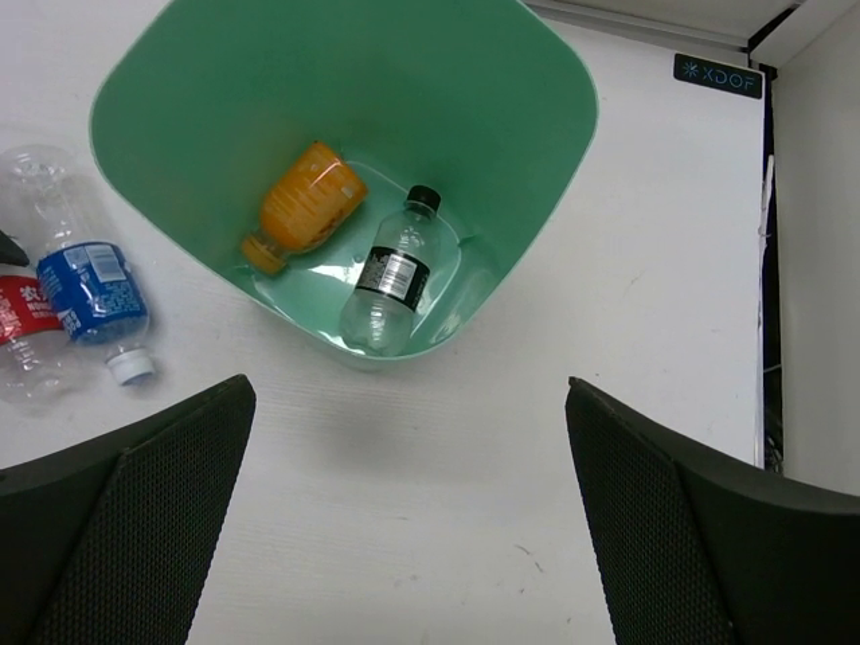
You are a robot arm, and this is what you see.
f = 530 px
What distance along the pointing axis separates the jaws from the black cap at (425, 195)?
Projected onto the approach axis, the distance from the fingertips to the black cap at (425, 195) comes to 31.6 centimetres.
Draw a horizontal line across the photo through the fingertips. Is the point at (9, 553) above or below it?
The point at (9, 553) appears below the fingertips in the photo.
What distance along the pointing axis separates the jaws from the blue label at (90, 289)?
Projected onto the approach axis, the distance from the fingertips to the blue label at (90, 289) comes to 20.1 centimetres.
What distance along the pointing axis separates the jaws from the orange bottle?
Projected onto the approach axis, the distance from the fingertips to the orange bottle comes to 28.0 centimetres.
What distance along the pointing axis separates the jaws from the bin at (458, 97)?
Projected onto the approach axis, the distance from the fingertips to the bin comes to 28.0 centimetres.
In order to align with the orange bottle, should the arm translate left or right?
In this image, the orange bottle sits on the gripper's left.
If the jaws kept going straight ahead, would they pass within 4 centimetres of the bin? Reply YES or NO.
NO
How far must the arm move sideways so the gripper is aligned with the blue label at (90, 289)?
To line the gripper up with the blue label at (90, 289), it needs to move 26.3 centimetres to the left.
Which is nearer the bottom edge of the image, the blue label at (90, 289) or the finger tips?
The finger tips are nearer the bottom of the image than the blue label at (90, 289).
